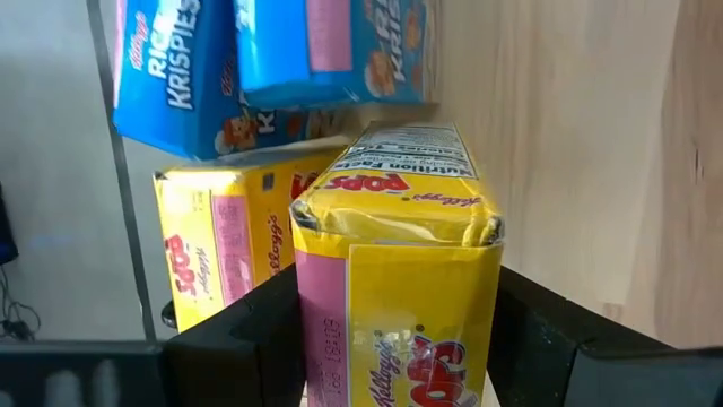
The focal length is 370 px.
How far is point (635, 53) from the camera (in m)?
0.207
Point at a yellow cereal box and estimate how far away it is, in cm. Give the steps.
Position in the image: (394, 215)
Endpoints: (296, 265), (501, 265)
Span in pixels = 501 − 296 = 205 px
True span ≈ 4.0 cm
Depth = focal length × true span ÷ span in pixels = 370 × 4.0 ÷ 205 = 7.2 cm
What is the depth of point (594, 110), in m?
0.220
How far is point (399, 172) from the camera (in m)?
0.089
